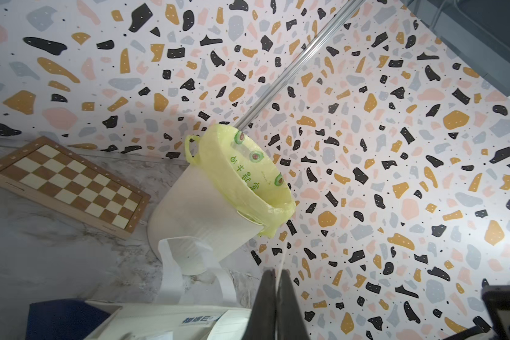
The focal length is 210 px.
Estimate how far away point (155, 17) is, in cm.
42.2
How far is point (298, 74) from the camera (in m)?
0.80
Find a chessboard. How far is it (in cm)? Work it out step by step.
Position in the image: (68, 179)
Opposite edges: (56, 210), (80, 156)
Apparent size = sqrt((80 - 56)**2 + (210 - 156)**2) = 59 px
Real size ~ 12.4 cm
Depth = focal length * real size / apparent size = 210 * 12.4 / 59 = 44.1 cm
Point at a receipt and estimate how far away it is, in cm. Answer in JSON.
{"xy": [282, 259], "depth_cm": 74.0}
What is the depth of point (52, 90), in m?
0.41
